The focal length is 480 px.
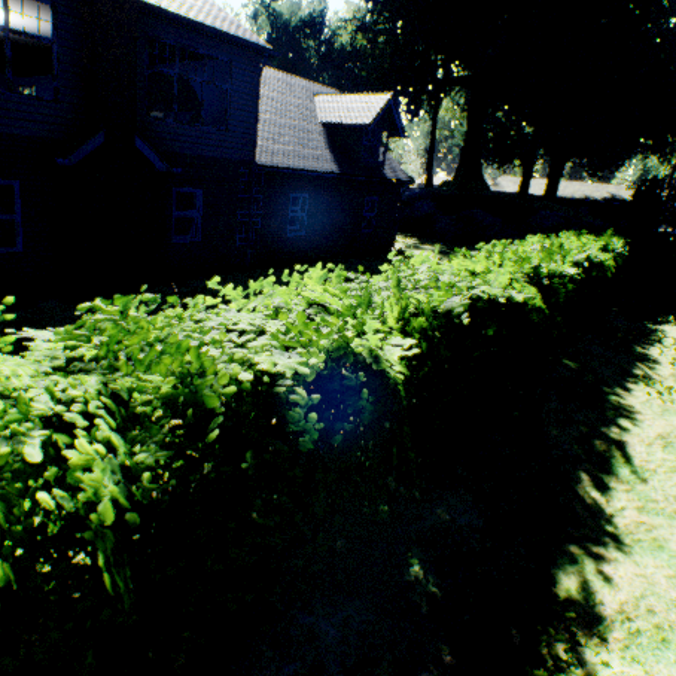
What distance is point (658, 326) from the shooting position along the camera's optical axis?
49.1 feet

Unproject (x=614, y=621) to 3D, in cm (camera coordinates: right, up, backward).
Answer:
(254, -259, -482)

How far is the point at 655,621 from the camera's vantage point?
15.9ft

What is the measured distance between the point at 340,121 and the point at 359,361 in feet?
59.5

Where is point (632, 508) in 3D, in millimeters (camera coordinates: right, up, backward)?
(3714, -2119, -6476)

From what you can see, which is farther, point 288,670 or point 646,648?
point 646,648

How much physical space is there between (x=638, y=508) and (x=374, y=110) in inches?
688

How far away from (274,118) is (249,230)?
5.34 metres

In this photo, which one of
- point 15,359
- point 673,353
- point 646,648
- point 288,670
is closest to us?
point 15,359

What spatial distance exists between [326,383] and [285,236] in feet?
47.1

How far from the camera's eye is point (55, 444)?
243cm

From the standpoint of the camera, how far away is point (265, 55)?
13780mm

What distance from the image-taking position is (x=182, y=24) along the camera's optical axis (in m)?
11.4

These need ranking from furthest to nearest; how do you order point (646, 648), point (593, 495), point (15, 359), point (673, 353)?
point (673, 353)
point (593, 495)
point (646, 648)
point (15, 359)

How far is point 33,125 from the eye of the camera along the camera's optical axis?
980 centimetres

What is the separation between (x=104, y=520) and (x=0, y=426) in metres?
0.63

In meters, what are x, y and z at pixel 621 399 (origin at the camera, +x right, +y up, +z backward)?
(5.18, -1.07, -9.16)

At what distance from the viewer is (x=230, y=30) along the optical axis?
41.9 feet

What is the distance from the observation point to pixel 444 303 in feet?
19.1

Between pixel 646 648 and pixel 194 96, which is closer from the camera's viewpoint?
pixel 646 648

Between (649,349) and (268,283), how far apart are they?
1156 centimetres

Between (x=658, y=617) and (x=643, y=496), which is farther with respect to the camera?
(x=643, y=496)

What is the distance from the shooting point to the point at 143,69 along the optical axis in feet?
37.1
